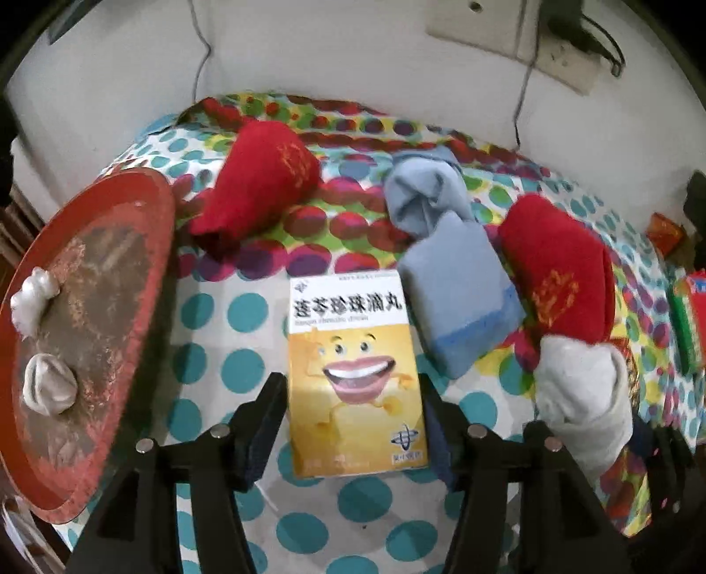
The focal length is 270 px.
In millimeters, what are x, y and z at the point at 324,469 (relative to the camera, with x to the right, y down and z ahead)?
(-8, 59, 84)

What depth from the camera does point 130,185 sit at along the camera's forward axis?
0.19 meters

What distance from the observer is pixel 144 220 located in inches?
7.40

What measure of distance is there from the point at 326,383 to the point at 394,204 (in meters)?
0.10

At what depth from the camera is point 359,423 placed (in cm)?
9.2

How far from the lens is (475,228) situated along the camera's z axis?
0.391ft

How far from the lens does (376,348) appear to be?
0.344ft

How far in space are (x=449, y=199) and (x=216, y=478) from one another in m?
0.15

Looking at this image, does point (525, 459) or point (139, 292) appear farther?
point (139, 292)

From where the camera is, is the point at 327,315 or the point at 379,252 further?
the point at 379,252

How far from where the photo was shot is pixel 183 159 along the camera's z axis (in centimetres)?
21.8

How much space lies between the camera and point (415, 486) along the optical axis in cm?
10.3

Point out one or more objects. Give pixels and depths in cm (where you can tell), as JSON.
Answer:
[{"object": "yellow medicine box", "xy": [353, 375], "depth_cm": 10.0}, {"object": "dotted tablecloth", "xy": [246, 309], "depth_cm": 14.7}, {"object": "red tray", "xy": [88, 309]}, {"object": "white sock", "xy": [582, 397]}]

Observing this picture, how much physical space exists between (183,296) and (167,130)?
0.25 metres

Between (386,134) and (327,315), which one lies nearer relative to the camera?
(327,315)

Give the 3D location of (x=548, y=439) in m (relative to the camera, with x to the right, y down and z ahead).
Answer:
(0.064, 0.043, 0.061)

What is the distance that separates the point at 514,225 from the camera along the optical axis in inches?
5.54

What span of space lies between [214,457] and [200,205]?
0.20m
